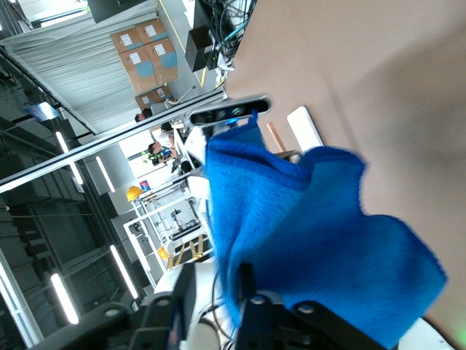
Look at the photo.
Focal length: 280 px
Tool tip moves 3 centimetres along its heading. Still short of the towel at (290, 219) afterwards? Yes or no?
No.

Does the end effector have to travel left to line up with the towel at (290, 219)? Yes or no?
No.

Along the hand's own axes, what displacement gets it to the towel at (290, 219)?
4.5 centimetres to the right, 3.2 centimetres up and 1.2 centimetres forward.

